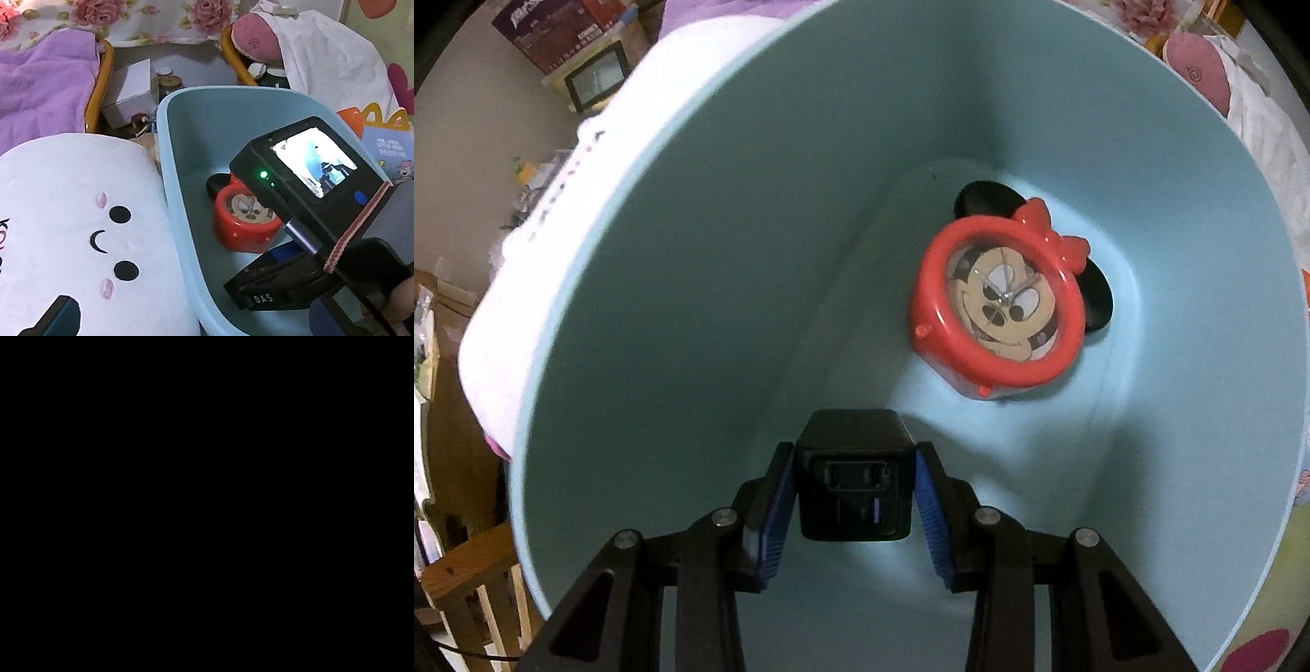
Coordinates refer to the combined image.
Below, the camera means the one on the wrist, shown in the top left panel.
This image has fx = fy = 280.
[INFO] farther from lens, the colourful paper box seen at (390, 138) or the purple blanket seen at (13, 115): purple blanket
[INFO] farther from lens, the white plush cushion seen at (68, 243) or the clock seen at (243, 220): clock
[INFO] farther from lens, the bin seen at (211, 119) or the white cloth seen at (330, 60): white cloth
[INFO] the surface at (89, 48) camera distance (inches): 30.5
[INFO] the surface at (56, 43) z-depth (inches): 29.2
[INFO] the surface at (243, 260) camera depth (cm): 35.7
